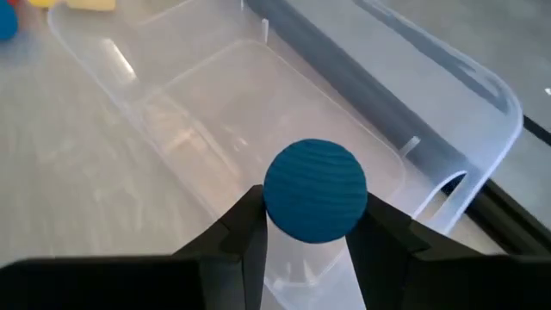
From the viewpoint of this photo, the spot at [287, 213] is 0.077 meters away.
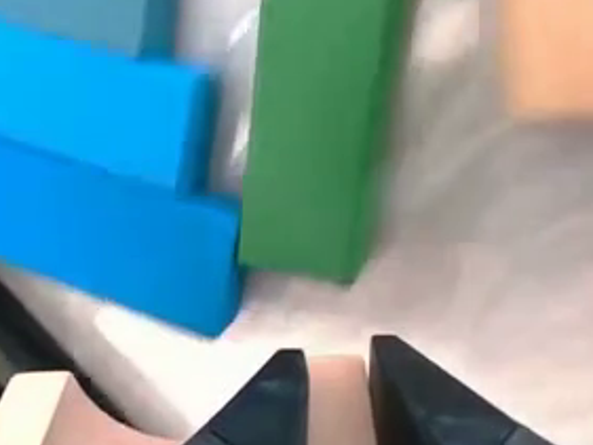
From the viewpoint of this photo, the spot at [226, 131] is 0.150 meters away.
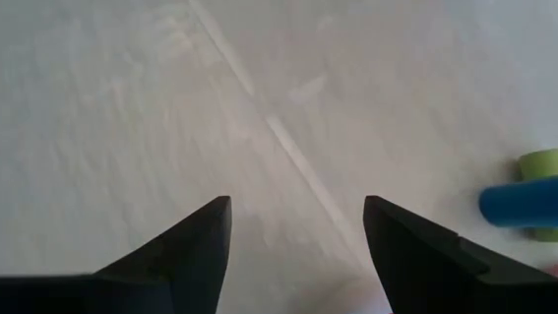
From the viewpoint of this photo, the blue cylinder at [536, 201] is 0.191 meters away.
